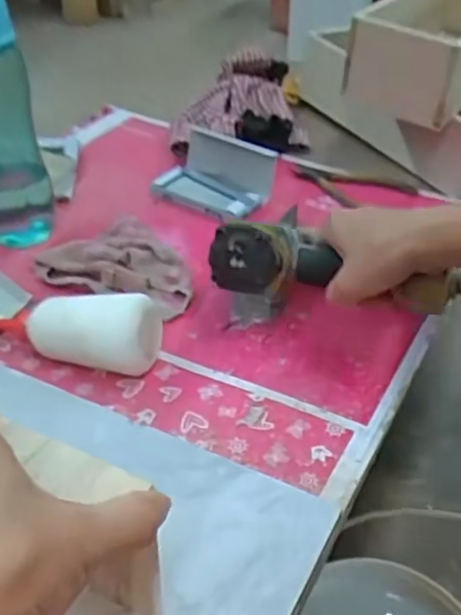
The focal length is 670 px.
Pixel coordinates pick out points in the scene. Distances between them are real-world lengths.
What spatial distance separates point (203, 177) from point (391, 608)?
1.789 feet

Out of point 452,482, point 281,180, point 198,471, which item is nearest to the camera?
point 198,471

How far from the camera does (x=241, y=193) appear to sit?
0.784 meters

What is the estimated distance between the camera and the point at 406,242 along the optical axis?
471 millimetres

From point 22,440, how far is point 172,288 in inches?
13.44

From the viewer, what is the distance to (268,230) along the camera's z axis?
545mm

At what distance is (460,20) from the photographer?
3.182 ft

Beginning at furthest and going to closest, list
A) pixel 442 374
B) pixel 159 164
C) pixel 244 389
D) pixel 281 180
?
pixel 442 374
pixel 159 164
pixel 281 180
pixel 244 389

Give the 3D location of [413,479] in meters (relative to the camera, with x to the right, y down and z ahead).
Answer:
(0.376, 0.351, 1.322)

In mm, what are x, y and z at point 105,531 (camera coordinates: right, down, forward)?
(-48, 87, 258)

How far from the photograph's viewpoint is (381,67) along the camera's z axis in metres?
0.773

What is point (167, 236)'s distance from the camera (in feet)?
2.566

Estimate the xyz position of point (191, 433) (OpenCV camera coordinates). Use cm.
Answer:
(-2.9, 9.6, 50.6)

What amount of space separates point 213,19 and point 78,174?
0.652 meters

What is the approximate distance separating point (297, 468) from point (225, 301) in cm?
20.7

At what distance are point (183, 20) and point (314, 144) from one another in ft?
1.916

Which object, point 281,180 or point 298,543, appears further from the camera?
point 281,180

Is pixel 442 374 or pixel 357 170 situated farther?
pixel 442 374

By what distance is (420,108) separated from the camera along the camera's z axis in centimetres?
82.6

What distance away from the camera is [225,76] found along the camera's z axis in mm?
979

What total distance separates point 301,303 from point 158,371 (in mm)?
160

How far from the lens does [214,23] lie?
4.450 feet

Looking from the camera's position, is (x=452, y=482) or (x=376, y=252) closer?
(x=376, y=252)
